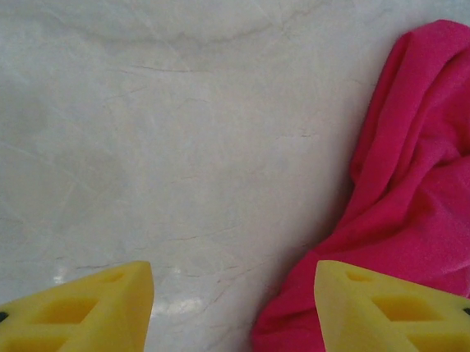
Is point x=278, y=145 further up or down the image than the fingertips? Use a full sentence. In the image, point x=278, y=145 appears further up.
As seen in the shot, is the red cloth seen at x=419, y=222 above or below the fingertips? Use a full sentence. The red cloth seen at x=419, y=222 appears above the fingertips in the shot.
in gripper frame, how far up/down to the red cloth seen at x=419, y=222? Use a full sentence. In the end effector's frame, the vertical correction needed to align with the red cloth seen at x=419, y=222 is 0.060 meters down.
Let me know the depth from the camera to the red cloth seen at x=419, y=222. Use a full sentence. From the lens, the red cloth is about 0.211 meters away.
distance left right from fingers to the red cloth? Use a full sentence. Measured sideways from the fingers, the position of the red cloth is 0.123 meters to the right.
